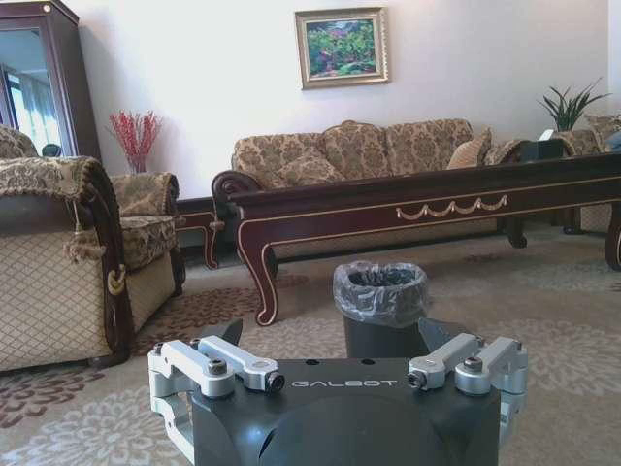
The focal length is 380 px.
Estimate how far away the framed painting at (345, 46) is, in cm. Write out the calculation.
Real span ≈ 81.2 cm
Endpoints: (298, 50), (388, 44)
Span in the image = √((388 − 298)² + (50 − 44)²) = 90 px
Depth = focal length × real span / span in the image = 380 × 81.2 / 90 = 342.8 cm
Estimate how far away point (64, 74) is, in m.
2.836
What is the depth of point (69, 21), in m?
3.002
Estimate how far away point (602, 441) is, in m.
0.686
